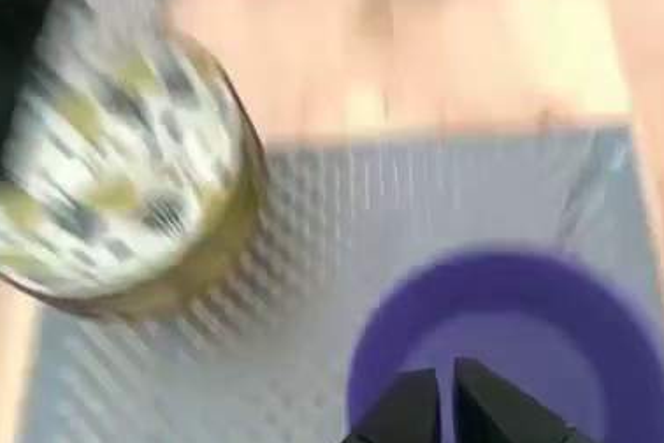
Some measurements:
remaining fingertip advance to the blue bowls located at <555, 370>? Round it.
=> 0.11m.
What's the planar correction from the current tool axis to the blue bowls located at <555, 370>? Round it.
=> Right 0.06m; down 0.06m.
